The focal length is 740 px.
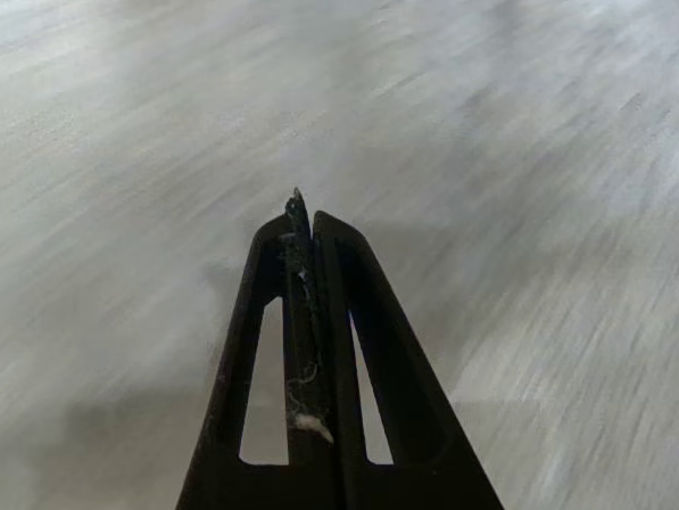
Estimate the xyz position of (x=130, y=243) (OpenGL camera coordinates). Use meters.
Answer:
(-0.055, 0.003, -0.184)

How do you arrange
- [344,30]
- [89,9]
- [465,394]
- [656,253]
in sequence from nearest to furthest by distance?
[89,9], [344,30], [465,394], [656,253]

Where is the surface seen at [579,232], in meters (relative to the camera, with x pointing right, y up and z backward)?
(0.072, 0.006, -0.238)

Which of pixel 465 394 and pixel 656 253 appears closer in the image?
pixel 465 394

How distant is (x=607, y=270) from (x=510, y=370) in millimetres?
46

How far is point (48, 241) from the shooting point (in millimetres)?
177

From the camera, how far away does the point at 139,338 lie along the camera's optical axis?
18.7cm

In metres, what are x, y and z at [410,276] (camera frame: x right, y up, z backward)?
(0.019, -0.006, -0.215)

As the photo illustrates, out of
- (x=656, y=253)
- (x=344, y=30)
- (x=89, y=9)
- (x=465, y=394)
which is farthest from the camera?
(x=656, y=253)

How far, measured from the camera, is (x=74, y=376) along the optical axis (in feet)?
0.597

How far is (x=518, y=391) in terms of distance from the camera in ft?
0.764

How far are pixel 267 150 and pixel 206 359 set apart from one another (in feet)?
0.191

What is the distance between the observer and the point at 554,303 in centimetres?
23.6

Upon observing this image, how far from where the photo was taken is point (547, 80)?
0.228m

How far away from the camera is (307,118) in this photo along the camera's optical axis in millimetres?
200

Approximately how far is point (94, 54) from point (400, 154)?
0.087 m

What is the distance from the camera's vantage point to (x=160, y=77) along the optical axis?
0.185 metres

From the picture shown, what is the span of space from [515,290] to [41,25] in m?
0.154

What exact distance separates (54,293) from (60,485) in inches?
2.02

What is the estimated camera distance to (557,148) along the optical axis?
0.761 feet

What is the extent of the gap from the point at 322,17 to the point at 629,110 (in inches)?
4.09

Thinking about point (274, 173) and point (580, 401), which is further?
point (580, 401)
